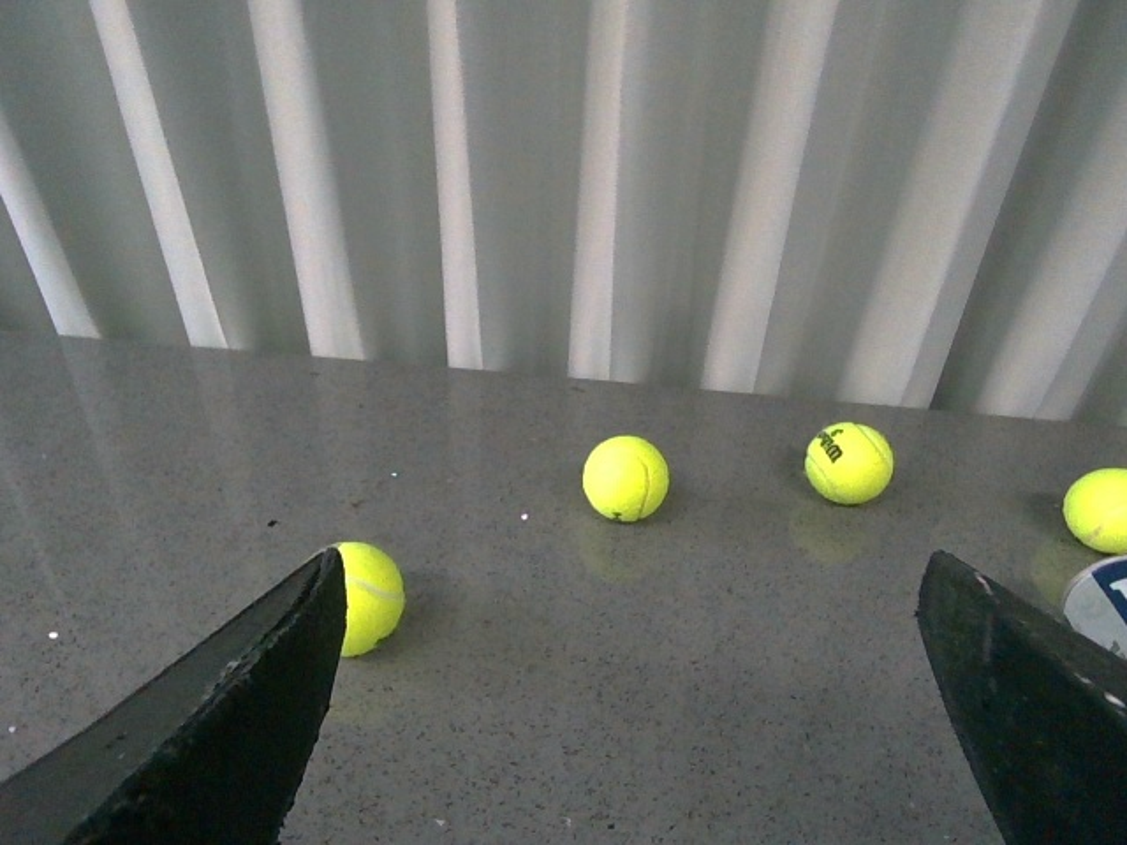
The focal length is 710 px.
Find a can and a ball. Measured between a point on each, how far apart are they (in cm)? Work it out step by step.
Can: at (1097, 590), depth ≈ 43.1 cm
Ball: at (851, 453), depth ≈ 56.4 cm
Gap in the image plane ≈ 12.8 cm
Depth gap = 56.4 − 43.1 = 13.3 cm
Straight-line distance = √(gap in the image plane² + depth gap²) = √(12.8² + 13.3²) = 18.5 cm
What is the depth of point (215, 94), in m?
0.66
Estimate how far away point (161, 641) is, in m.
0.43
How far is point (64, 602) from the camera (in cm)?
44.9
